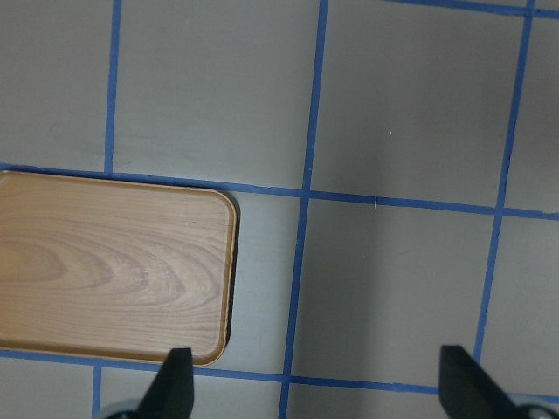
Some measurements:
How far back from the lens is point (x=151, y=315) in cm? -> 50.9 cm
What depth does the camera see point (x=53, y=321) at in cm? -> 50.9 cm
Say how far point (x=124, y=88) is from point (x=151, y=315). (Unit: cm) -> 28.1 cm
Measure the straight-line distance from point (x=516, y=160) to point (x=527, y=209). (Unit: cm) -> 6.3 cm
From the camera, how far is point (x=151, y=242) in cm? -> 50.1 cm
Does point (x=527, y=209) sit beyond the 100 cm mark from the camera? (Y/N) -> N
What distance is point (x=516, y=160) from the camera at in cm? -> 49.6 cm
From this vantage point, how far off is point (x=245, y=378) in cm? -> 52.0 cm
